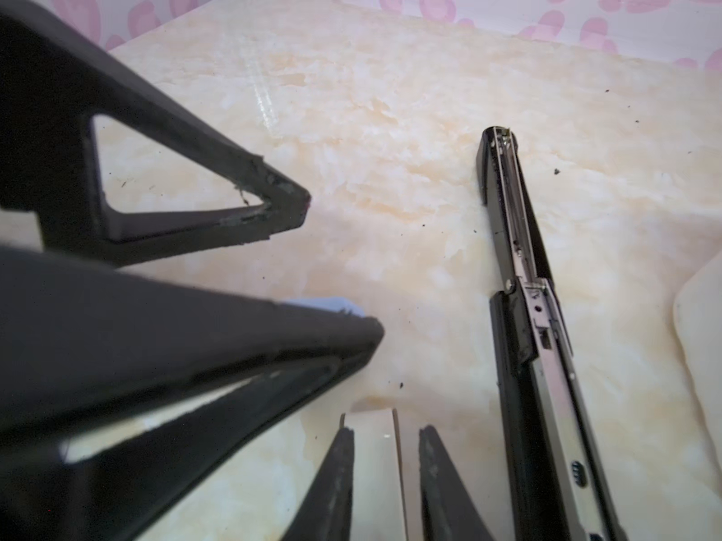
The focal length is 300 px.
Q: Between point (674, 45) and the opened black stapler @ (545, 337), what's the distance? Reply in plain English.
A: It comes to 0.461 metres.
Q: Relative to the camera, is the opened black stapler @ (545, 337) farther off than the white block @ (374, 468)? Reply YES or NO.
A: YES.
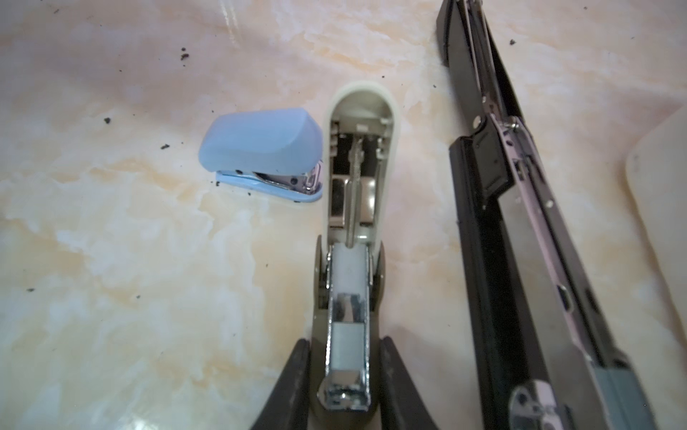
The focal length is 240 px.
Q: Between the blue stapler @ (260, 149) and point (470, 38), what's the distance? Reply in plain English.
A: It comes to 0.157 metres.
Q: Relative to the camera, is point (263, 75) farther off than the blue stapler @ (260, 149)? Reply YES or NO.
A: YES.
